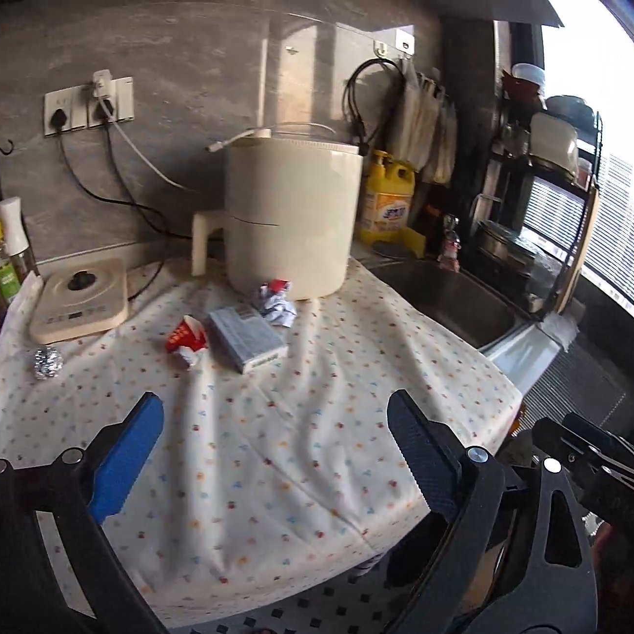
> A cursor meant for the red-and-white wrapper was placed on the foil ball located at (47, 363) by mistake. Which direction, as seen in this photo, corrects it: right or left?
Right
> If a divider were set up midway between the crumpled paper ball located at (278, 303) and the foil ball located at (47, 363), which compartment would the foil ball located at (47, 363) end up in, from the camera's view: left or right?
Left
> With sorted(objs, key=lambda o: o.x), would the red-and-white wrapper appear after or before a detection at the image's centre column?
Before
